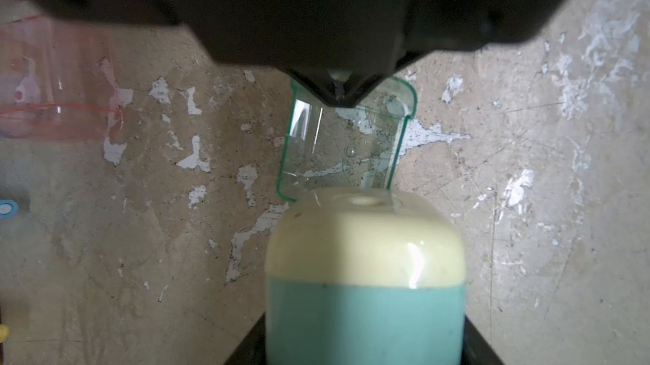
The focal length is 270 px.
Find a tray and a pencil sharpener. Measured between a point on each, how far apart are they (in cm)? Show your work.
Tray: at (349, 138), depth ≈ 14.6 cm
Pencil sharpener: at (365, 302), depth ≈ 6.2 cm
Offset in the image plane ≈ 4.5 cm
Depth offset = 14.6 − 6.2 = 8.4 cm
Total distance = √(offset in the image plane² + depth offset²) = √(4.5² + 8.4²) = 9.5 cm
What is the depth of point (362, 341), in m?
0.062
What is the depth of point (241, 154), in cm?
15.5
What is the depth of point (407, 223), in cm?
6.7
